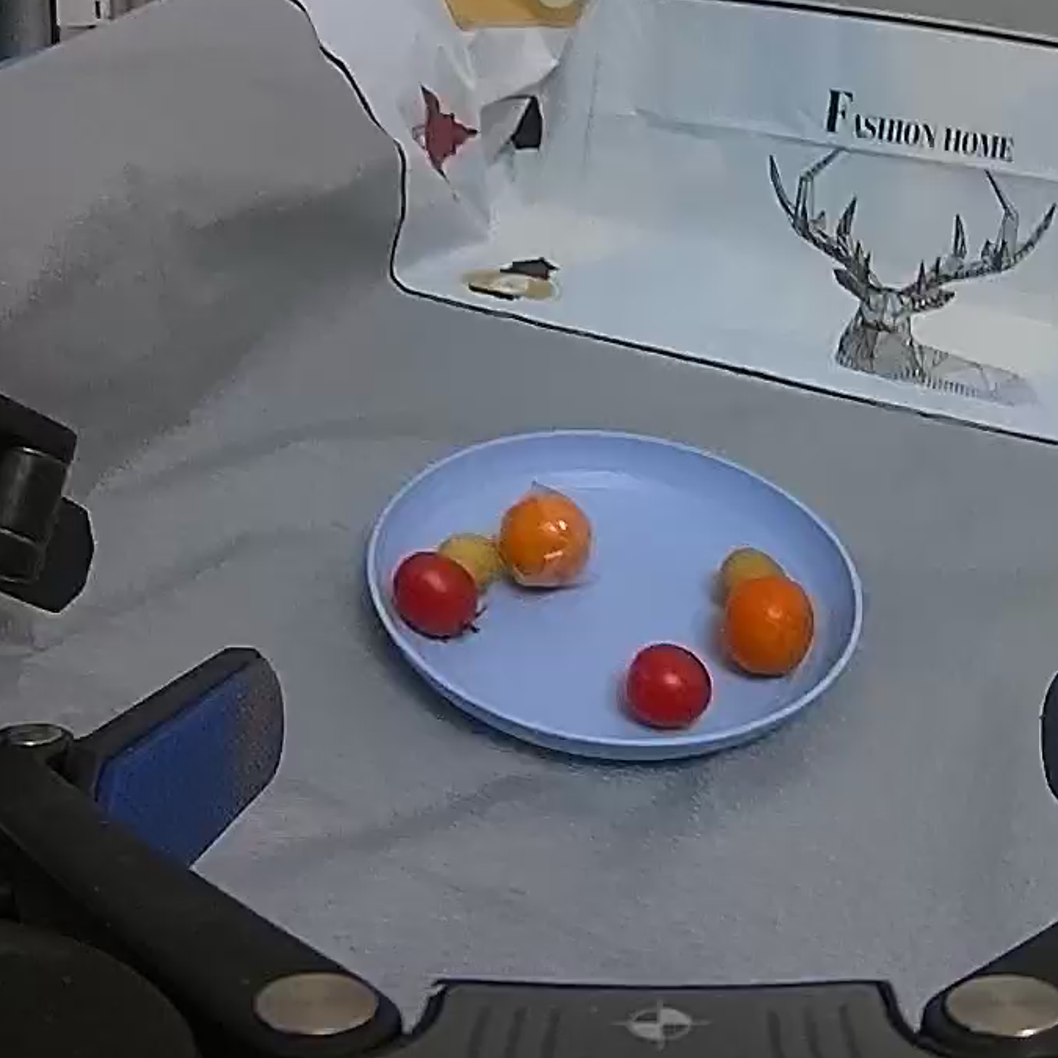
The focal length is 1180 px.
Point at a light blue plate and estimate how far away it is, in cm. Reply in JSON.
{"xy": [539, 660], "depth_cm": 44.1}
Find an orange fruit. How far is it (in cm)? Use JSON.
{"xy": [767, 626], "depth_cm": 43.8}
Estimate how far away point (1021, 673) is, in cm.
46.2
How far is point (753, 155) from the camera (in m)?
0.79
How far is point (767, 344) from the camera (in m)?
0.70
